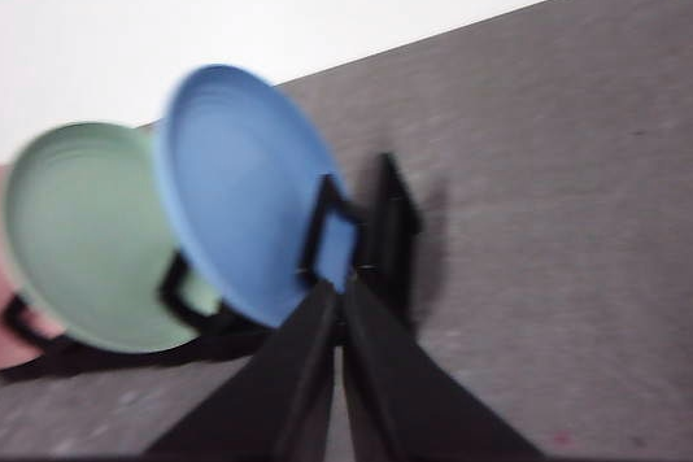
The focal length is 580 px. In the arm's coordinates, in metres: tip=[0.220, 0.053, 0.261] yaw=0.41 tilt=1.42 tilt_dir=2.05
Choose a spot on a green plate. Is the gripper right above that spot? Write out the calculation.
Green plate: at (87, 243)
Where the gripper would land: below the image
Gap right in the image ≈ -0.260 m
Gap up in the image ≈ 0.266 m
Image right, in the arm's axes = (cos(yaw), sin(yaw)) = (cos(0.41), sin(0.41)) = (0.917, 0.399)
Image up, in the arm's axes = (-sin(yaw), cos(yaw)) = (-0.399, 0.917)
Move = gap right × image right + gap up × image up = -0.260 × (0.917, 0.399) + 0.266 × (-0.399, 0.917) = (-0.345, 0.140) m
Target = tip + move = (0.220, 0.053) + (-0.345, 0.140) = (-0.125, 0.193) m
Distance to move = √((-0.345)² + 0.140²) = 0.372 m
Lined up (within 0.02 m)? 0.372 ≥ 0.02, so no
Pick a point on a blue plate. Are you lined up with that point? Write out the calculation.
Blue plate: at (243, 160)
Where the gripper would land: below the image
Gap right in the image ≈ -0.123 m
Gap up in the image ≈ 0.287 m
Image right, in the arm's axes = (cos(yaw), sin(yaw)) = (cos(0.41), sin(0.41)) = (0.917, 0.399)
Image up, in the arm's axes = (-sin(yaw), cos(yaw)) = (-0.399, 0.917)
Move = gap right × image right + gap up × image up = -0.123 × (0.917, 0.399) + 0.287 × (-0.399, 0.917) = (-0.227, 0.214) m
Target = tip + move = (0.220, 0.053) + (-0.227, 0.214) = (-0.007, 0.267) m
Distance to move = √((-0.227)² + 0.214²) = 0.312 m
Lined up (within 0.02 m)? 0.312 ≥ 0.02, so no
